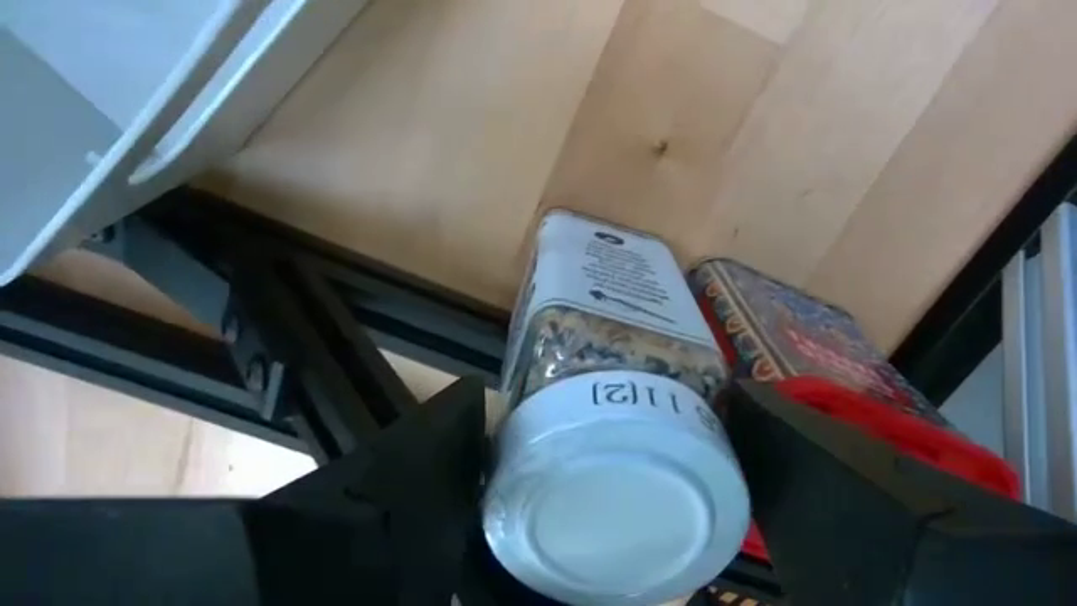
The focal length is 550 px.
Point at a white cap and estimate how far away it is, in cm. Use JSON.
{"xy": [615, 505], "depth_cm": 8.8}
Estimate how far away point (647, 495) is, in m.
0.087
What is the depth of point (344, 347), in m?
0.146
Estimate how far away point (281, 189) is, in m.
0.180
